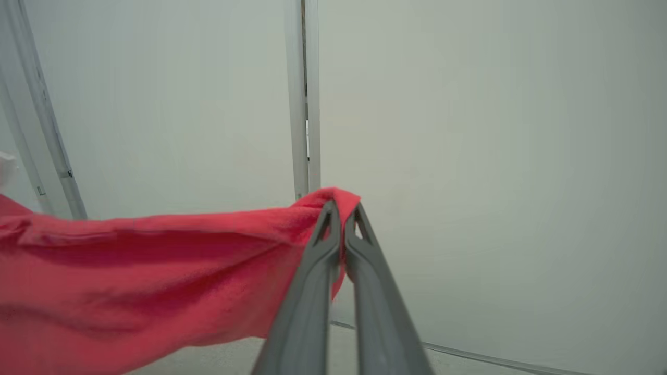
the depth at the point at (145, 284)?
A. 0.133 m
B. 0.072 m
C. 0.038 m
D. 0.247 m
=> A
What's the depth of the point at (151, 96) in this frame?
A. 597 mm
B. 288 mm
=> A
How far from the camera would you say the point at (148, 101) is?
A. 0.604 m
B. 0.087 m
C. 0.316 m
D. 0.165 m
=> A
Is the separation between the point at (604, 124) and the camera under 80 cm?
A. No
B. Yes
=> B
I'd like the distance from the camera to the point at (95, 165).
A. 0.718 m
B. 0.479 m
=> A
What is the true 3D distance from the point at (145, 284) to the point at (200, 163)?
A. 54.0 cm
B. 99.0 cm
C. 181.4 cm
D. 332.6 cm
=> A
